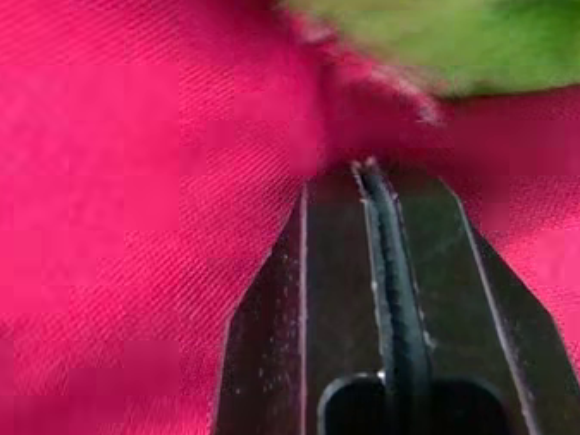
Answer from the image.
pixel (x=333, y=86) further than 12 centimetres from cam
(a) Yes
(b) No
(b)
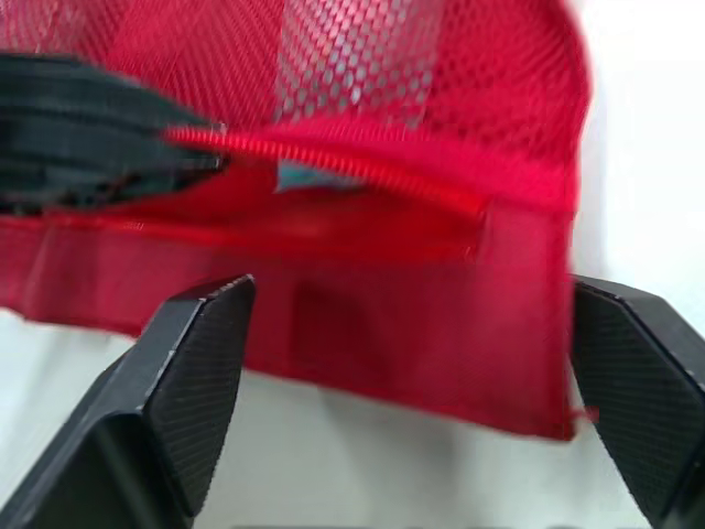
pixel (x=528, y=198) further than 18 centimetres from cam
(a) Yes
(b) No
(b)
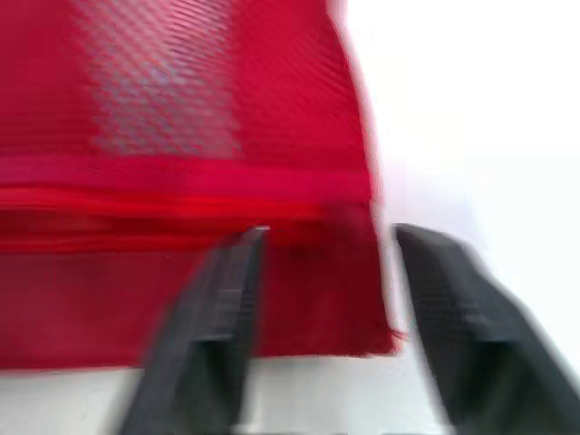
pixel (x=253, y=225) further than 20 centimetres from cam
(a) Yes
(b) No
(b)
